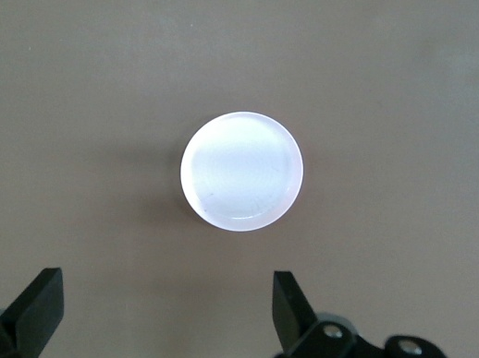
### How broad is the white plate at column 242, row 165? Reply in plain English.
Maybe 0.184 metres.

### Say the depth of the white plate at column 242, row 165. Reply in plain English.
Close to 0.553 metres.

